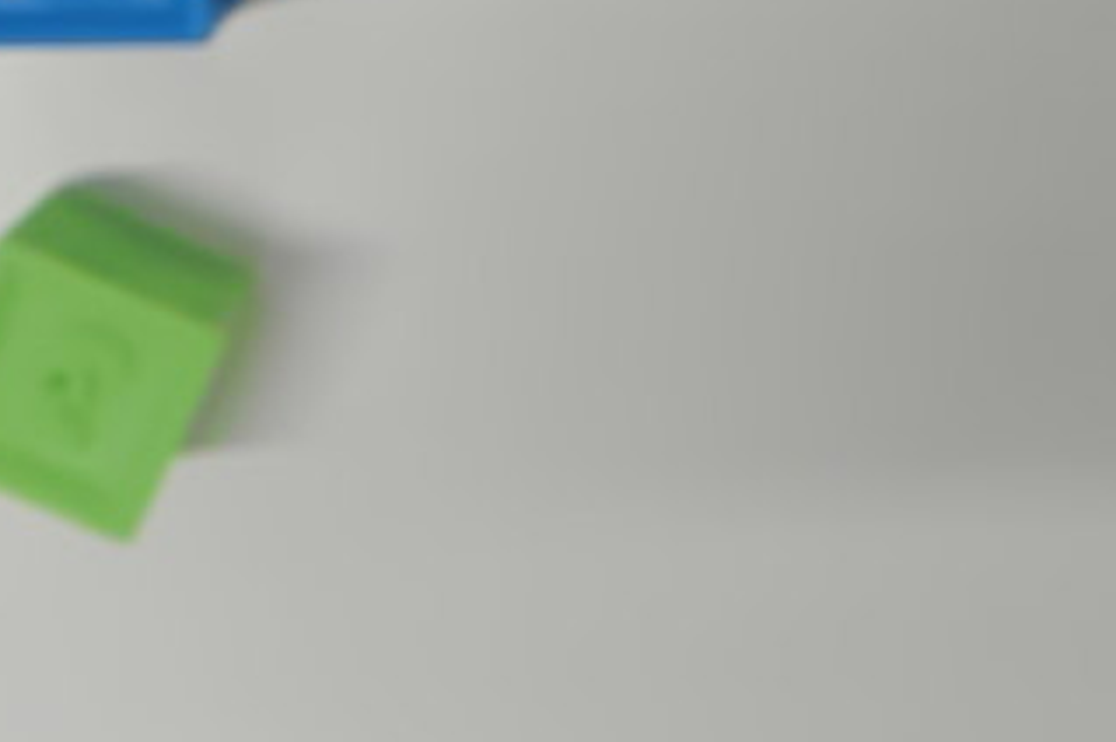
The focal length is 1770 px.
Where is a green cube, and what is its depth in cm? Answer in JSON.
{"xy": [103, 320], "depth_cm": 39.2}
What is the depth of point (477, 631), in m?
0.466
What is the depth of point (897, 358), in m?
0.451
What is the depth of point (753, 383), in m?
0.452
